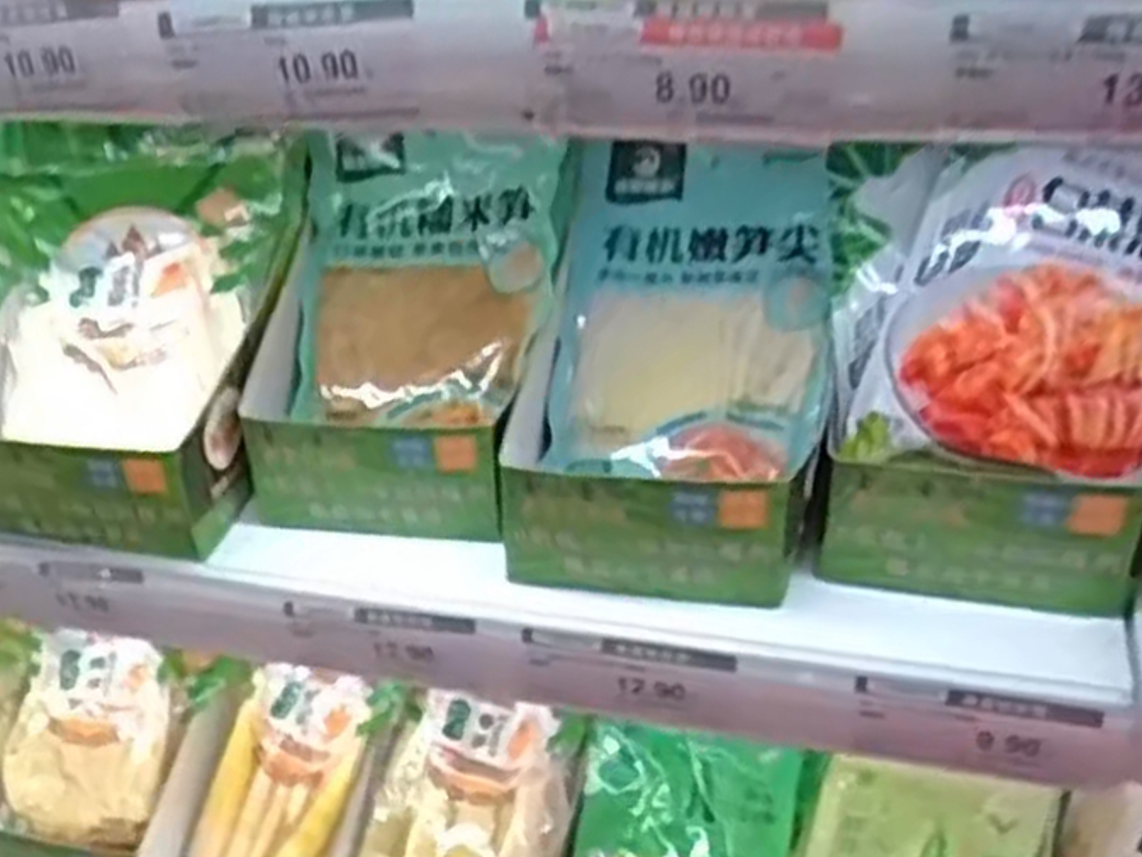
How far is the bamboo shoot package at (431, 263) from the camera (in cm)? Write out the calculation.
Edge pixels: (435, 133), (437, 430)
True size ≈ 16.1 cm
Apparent size = √((437 − 435)² + (430 − 133)²) = 297 px
Focal length ≈ 1290 px
Depth = focal length × true size ÷ apparent size = 1290 × 16.1 ÷ 297 = 69.9 cm
